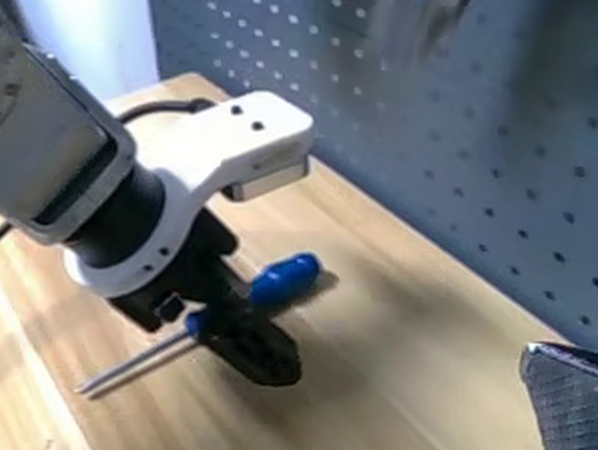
Input: The spot at pixel <328, 43> farther than the spot at pixel <556, 53> by in m?
Output: 0.155
Input: Give an estimate of the distance between the spot at pixel <590, 1> and the spot at pixel <570, 35>. Measure in m.
Output: 0.019
Input: The spot at pixel <328, 43> to the spot at pixel <556, 53>, how far in m?
Output: 0.189
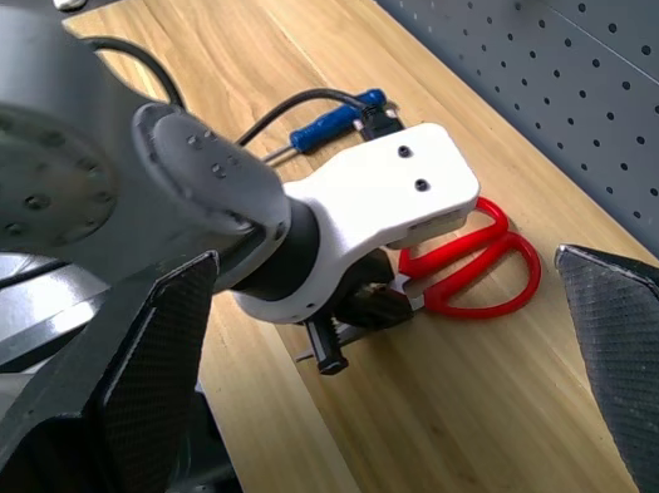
Input: The spot at pixel <200, 95> farther than the spot at pixel <65, 152> by in m?
Output: 0.318
Input: Give an estimate of the distance between the spot at pixel <200, 95> and the spot at pixel <267, 67>. Measure in m.
Output: 0.069
Input: The spot at pixel <69, 168> to the spot at pixel <266, 53>, how far in m?
Output: 0.377
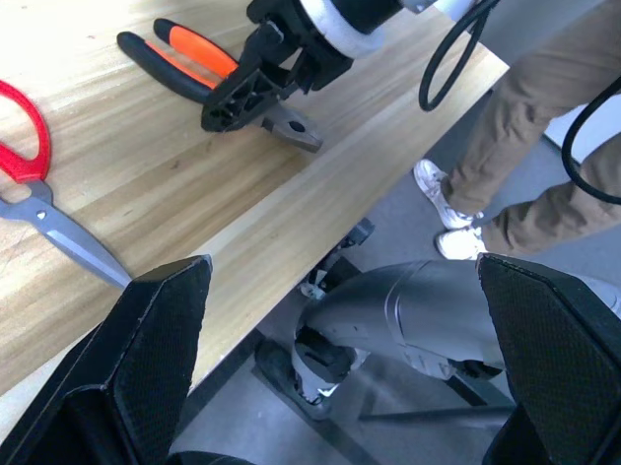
Input: The spot at pixel <299, 445> farther than the spot at pixel <169, 412> by in m?
Output: 0.737
Input: Give an estimate of the distance between the spot at pixel <30, 414> and the spot at pixel <169, 412>. Measure in m.
Output: 0.025
Input: The spot at pixel <512, 314> to the spot at pixel <225, 13>, how far in m?
Output: 0.352
